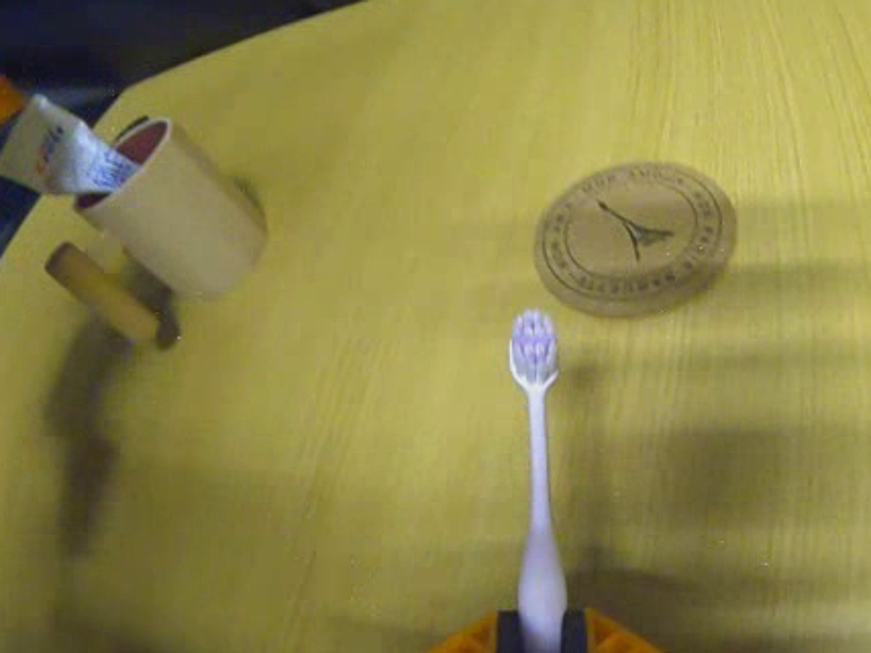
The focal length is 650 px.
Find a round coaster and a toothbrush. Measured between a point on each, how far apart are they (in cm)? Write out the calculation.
Round coaster: at (635, 243), depth ~ 28.9 cm
Toothbrush: at (535, 335), depth ~ 19.7 cm
Difference in the image plane ~ 6.7 cm
Depth difference = 28.9 - 19.7 = 9.2 cm
Distance = sqrt(difference in the image plane**2 + depth difference**2) = sqrt(6.7**2 + 9.2**2) = 11.4 cm
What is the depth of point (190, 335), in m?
0.365
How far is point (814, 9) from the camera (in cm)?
34.0
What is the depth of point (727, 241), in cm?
27.4
